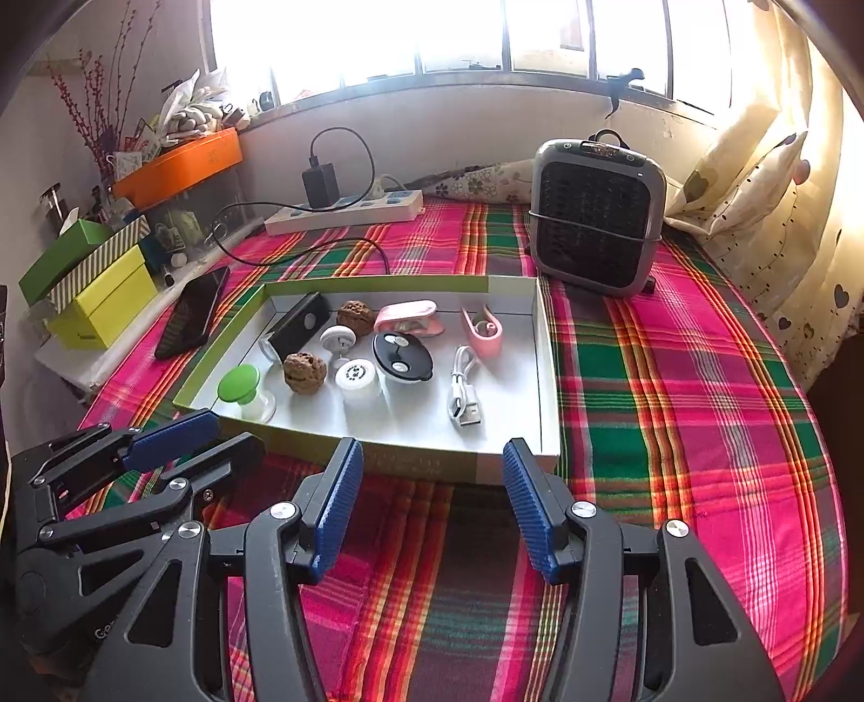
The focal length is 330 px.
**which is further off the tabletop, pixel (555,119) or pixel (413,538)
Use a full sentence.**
Of pixel (555,119) and pixel (413,538), pixel (555,119) is higher.

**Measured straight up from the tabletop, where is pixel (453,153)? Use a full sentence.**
Pixel (453,153) is 73 mm above the tabletop.

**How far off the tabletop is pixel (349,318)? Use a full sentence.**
Pixel (349,318) is 22 mm above the tabletop.

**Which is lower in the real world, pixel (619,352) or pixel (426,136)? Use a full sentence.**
The one that's lower is pixel (619,352).

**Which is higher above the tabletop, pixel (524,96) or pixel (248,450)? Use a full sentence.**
Of pixel (524,96) and pixel (248,450), pixel (524,96) is higher.

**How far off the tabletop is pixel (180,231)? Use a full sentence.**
Measured up from the tabletop, pixel (180,231) is at 64 mm.

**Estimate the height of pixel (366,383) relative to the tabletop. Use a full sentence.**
Measured up from the tabletop, pixel (366,383) is at 20 mm.

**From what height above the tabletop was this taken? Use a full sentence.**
The camera is 165 mm above the tabletop.

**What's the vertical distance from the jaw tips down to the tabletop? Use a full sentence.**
The tool tip's height over the tabletop is 48 mm.

